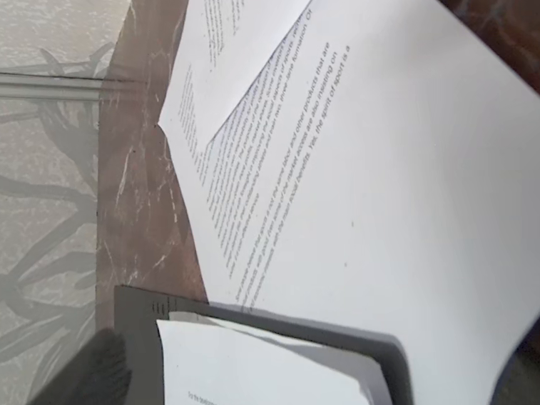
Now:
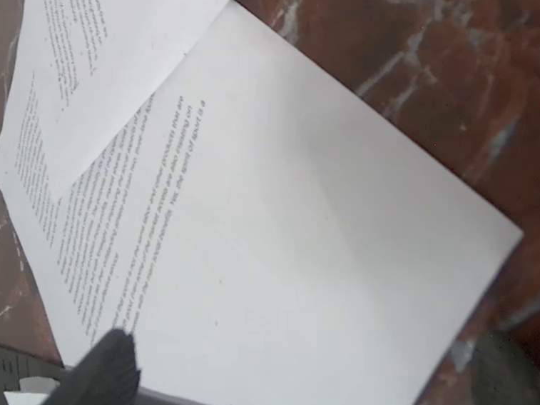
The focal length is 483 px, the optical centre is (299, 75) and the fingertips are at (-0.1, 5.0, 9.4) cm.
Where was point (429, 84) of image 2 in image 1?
out of view
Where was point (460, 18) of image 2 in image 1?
out of view
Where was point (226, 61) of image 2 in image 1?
out of view
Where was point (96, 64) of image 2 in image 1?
[239, 24]
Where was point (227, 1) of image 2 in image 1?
out of view
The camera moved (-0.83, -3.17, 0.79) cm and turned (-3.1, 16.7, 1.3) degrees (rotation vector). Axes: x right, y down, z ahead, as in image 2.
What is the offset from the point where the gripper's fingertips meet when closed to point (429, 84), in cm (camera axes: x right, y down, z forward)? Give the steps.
Match in image 1: out of view, so can't triangulate
Depth: about 10.7 cm
Right of the camera = (x - centre x) * depth / focal length = (429 - 299) * 10.7 / 483 = 2.9 cm
Down from the camera = (y - centre y) * depth / focal length = (84 - 75) * 10.7 / 483 = 0.2 cm
From the fingertips = (right, down, depth) - fingertips = (2.9, 0.2, 10.7) - (-0.1, 5.0, 9.4) = (3.0, -4.8, 1.3) cm
If I closed now, would that point be between the fingertips? no
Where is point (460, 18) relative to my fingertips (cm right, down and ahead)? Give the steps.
Match in image 1: out of view, so can't triangulate
Depth: about 10.2 cm
Right of the camera = (x - centre x) * depth / focal length = (460 - 299) * 10.2 / 483 = 3.4 cm
Down from the camera = (y - centre y) * depth / focal length = (18 - 75) * 10.2 / 483 = -1.2 cm
From the fingertips = (right, down, depth) - fingertips = (3.4, -1.2, 10.2) - (-0.1, 5.0, 9.4) = (3.5, -6.2, 0.8) cm
If I closed now, would that point be between the fingertips? no
